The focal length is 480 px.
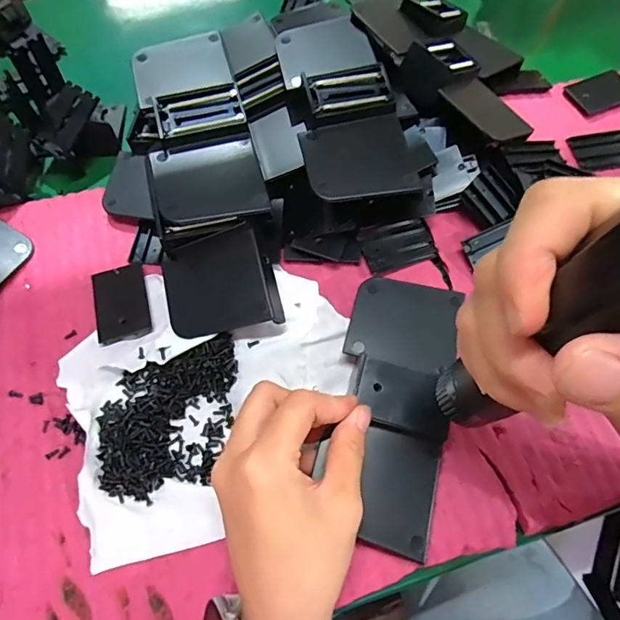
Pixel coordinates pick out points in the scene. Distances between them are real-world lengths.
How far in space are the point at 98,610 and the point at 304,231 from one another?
0.260 metres

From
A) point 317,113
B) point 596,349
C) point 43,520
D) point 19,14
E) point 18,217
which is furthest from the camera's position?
point 19,14

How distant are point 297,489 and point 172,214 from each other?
18.9 cm

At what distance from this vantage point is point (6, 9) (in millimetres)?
437

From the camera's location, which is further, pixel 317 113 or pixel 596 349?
pixel 317 113

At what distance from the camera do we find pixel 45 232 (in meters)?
0.365

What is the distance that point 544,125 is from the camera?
407 millimetres

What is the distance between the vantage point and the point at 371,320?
314 millimetres

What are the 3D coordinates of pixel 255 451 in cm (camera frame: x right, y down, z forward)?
(-2.5, 6.4, 22.0)

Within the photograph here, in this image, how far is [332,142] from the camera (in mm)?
330

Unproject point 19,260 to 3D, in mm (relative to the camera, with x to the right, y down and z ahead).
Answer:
(-211, -36, 352)

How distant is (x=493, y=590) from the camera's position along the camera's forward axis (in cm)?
46.3

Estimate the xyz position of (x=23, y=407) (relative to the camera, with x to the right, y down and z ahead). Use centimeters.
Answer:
(-18.1, 6.2, 30.7)

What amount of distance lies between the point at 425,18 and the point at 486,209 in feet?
0.609

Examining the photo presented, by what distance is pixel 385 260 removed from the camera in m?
0.351

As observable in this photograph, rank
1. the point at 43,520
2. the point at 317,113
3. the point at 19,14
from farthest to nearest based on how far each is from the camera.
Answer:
the point at 19,14 > the point at 317,113 > the point at 43,520

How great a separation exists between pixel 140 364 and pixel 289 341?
0.318 feet

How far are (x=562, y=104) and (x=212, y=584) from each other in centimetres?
45.1

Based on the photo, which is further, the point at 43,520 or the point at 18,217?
the point at 18,217

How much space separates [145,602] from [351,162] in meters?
0.292

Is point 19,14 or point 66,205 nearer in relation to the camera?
point 66,205

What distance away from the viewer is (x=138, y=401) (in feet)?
1.009

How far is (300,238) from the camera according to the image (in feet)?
1.136
